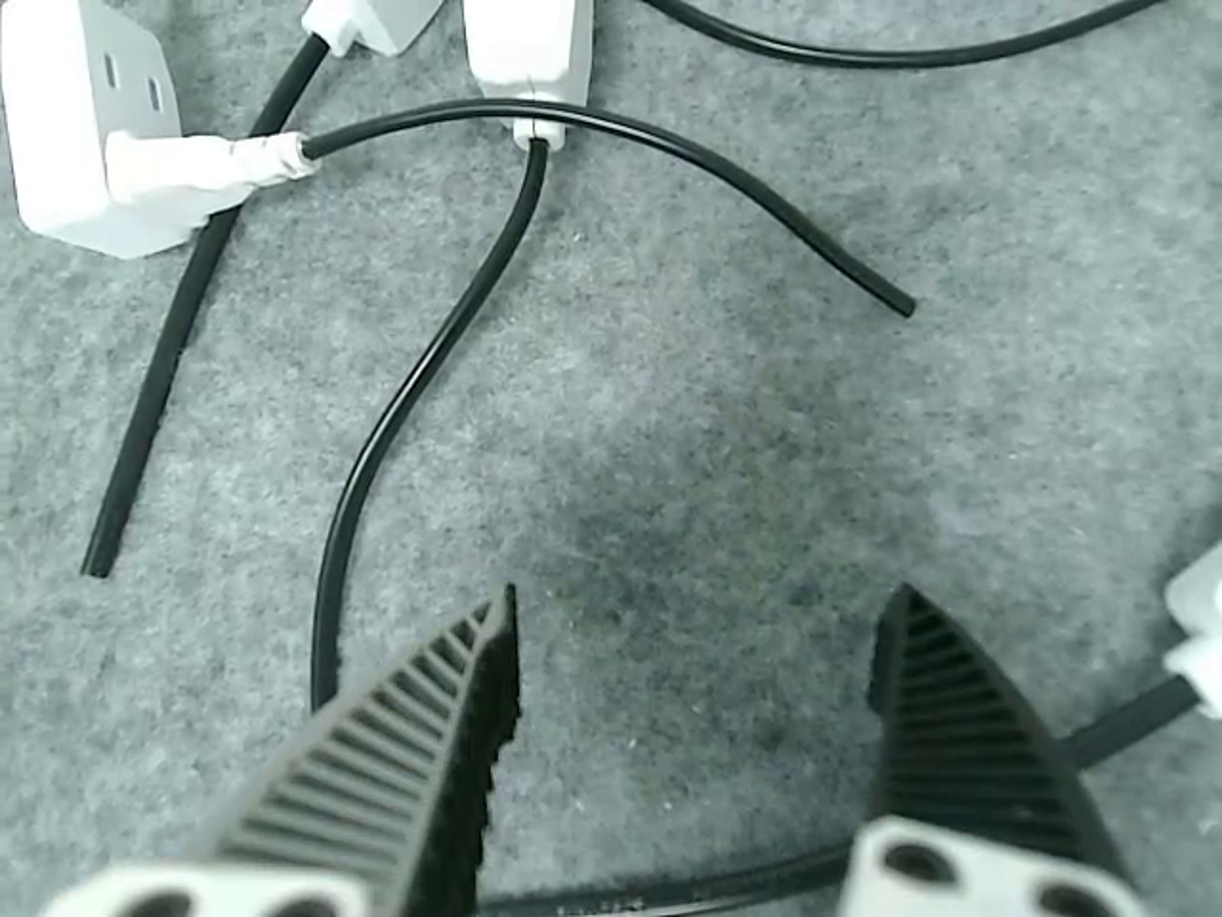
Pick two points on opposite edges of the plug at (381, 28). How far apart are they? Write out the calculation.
Actual size ≈ 2.7 cm
Endpoints: (304, 28), (424, 28)
Apparent size = 424 − 304 = 120 px
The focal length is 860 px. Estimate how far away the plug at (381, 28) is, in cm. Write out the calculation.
Depth = focal length × actual size / apparent size = 860 × 2.7 / 120 = 19.4 cm
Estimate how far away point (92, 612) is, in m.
0.179
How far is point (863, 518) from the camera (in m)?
0.160
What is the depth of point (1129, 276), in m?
0.164
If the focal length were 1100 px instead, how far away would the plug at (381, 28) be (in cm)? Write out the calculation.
Depth = focal length × actual size / apparent size = 1100 × 2.7 / 120 = 24.8 cm
